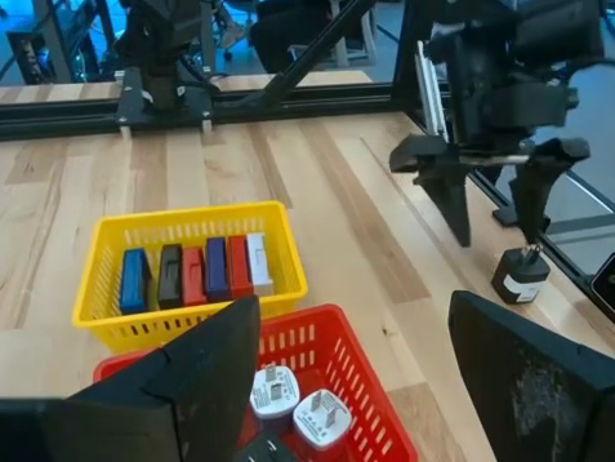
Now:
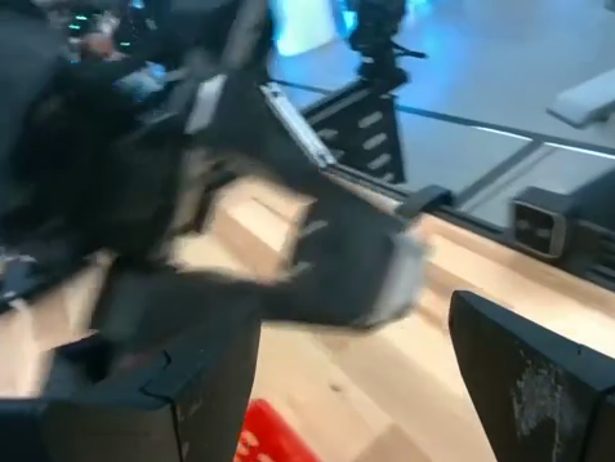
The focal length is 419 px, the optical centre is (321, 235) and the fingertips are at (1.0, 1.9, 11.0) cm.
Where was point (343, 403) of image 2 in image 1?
[387, 345]
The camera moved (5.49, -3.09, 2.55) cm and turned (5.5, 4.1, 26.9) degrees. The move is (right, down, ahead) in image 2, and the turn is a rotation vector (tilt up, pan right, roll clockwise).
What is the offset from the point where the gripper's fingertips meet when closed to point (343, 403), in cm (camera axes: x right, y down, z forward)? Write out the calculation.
Match in image 1: (387, 345)
Lens distortion: small
With the camera's turn undone = (387, 345) rotated by (-5.5, -4.1, -26.9) degrees = (411, 350)
Shift in x = 411 - 343 = 68 px
Pixels from centre = 411 - 321 = 90 px
Depth = (focal length * move right - pixels from centre * move ahead) / shift = (419 * 5.49 - 90 * 2.55) / 68 = (2300.31 - 229.5) / 68 = 2070.81 / 68 = 30.5 cm
Right of the camera = (x - centre x) * depth / focal length = (343 - 321) * 30.5 / 419 = 1.6 cm
Down from the camera = (y - centre y) * depth / focal length = (403 - 235) * 30.5 / 419 = 12.2 cm
Offset = (right, down, depth) - fingertips = (1.6, 12.2, 30.5) - (1.0, 1.9, 11.0) = (0.6, 10.3, 19.5) cm
Between the fingers? no
